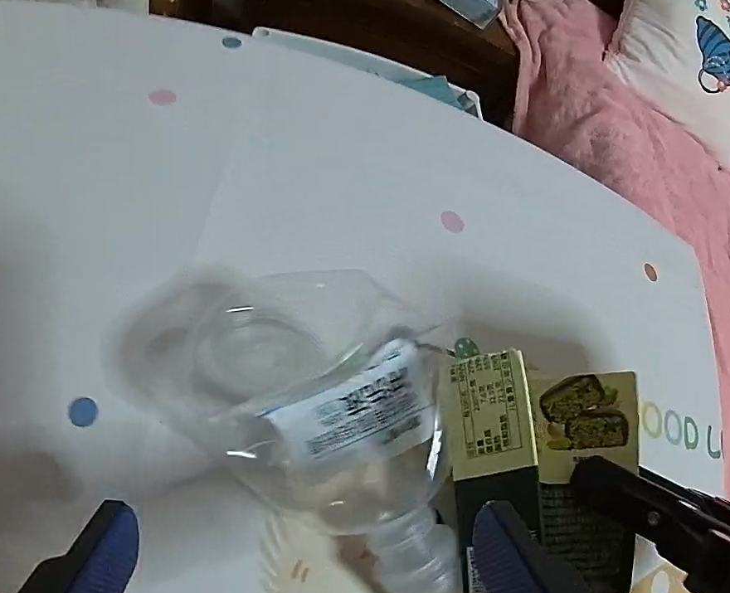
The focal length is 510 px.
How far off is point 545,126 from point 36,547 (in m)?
0.736

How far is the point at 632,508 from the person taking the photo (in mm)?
147

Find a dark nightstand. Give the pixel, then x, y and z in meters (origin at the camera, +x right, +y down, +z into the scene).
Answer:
(376,6), at (0.029, -0.437, 0.680)

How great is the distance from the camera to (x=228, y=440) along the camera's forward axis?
0.527 feet

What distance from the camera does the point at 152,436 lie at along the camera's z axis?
15.2 centimetres

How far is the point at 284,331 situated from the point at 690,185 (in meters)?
0.744

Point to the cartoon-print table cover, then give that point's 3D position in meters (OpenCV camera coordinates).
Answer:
(12, 212), at (-0.136, -0.039, 0.165)

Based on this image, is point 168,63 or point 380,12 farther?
point 380,12

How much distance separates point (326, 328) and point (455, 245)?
0.259 feet

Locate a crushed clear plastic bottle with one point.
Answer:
[302, 419]

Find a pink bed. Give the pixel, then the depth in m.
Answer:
[717, 212], 0.676 m

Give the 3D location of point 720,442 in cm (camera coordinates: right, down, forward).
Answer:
(23.4, 8.1, 26.3)

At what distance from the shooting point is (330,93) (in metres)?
0.252

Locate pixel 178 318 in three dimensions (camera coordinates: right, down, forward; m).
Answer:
(-0.065, 0.007, 0.173)

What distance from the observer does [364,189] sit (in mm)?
229

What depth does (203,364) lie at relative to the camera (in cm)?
16.9

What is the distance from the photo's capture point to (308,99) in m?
0.244

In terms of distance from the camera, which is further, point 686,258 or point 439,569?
point 686,258

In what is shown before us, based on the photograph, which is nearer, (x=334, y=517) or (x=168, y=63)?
(x=334, y=517)

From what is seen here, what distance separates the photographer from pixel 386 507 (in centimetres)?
14.7

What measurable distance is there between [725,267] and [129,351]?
2.491 feet
